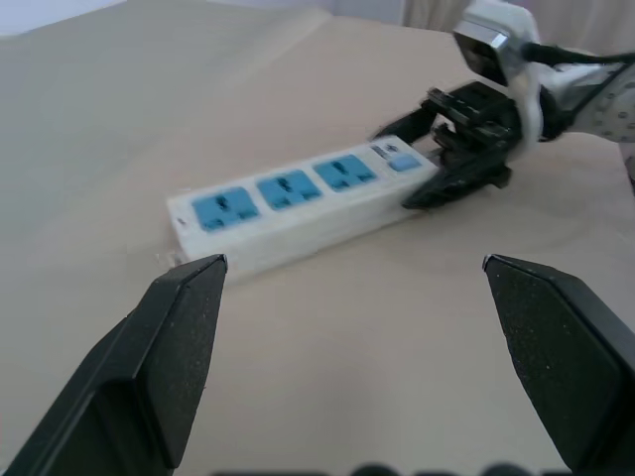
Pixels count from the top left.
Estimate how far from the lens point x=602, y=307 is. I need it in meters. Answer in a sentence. The camera is 0.069 m from point x=602, y=307.
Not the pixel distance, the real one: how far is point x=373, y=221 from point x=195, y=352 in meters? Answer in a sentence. My estimate is 0.206 m.
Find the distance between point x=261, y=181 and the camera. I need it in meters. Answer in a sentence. The camera is 0.264 m from point x=261, y=181.
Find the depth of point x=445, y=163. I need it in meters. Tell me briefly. Maybe 0.302 m.
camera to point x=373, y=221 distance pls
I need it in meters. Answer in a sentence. It's roughly 0.272 m from the lens.
